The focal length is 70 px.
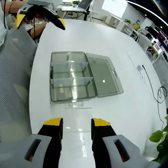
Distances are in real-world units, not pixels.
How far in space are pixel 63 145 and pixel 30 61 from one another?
340mm

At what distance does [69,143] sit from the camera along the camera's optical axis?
157mm

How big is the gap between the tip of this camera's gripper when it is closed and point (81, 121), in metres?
0.084

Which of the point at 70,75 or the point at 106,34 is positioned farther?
the point at 106,34

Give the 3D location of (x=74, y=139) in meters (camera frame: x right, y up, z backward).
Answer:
(-0.024, -0.159, -0.166)

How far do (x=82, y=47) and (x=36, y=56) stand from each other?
222mm

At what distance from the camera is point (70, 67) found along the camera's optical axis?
0.756 feet

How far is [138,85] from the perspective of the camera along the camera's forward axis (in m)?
0.335

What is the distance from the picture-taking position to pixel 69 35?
0.368m

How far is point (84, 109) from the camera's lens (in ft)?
0.700

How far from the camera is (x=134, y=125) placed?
0.758ft

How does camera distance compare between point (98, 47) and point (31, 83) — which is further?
point (98, 47)

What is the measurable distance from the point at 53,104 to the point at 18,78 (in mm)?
151

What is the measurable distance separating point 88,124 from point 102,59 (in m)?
0.247

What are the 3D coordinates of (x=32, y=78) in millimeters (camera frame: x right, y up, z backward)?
(-175, 21, -208)

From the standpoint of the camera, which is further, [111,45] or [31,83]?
[111,45]

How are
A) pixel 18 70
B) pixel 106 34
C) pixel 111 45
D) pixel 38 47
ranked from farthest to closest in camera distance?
pixel 106 34
pixel 111 45
pixel 38 47
pixel 18 70

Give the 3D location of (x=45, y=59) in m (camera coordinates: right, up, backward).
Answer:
(-0.152, 0.101, -0.254)

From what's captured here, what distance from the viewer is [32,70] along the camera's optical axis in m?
0.219

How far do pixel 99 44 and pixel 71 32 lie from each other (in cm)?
19.4

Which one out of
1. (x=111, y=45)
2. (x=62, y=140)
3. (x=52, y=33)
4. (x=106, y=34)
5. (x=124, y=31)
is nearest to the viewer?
(x=62, y=140)

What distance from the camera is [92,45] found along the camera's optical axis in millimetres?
362

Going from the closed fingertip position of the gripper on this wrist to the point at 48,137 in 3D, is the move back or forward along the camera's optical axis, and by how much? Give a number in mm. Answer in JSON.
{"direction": "back", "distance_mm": 73}

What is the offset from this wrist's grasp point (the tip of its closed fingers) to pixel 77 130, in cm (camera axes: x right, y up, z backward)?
(-1.0, -6.9, -5.7)

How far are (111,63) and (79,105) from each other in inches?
8.61

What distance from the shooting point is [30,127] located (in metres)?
0.148

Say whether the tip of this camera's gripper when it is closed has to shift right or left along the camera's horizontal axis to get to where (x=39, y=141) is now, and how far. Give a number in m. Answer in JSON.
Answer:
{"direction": "left", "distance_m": 0.032}
